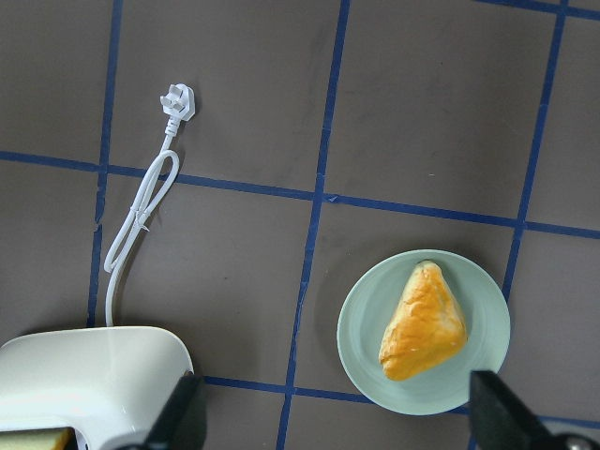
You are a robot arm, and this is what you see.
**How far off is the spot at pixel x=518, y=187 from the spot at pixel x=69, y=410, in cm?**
~50.2 centimeters

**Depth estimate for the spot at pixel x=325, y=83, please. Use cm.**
I'd estimate 47.8 centimeters.

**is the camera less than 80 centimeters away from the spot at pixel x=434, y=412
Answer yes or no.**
yes

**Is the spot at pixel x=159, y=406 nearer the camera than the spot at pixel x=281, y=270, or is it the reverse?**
The spot at pixel x=159, y=406 is closest.

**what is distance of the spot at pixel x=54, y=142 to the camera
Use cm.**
That's 48.7 centimeters.

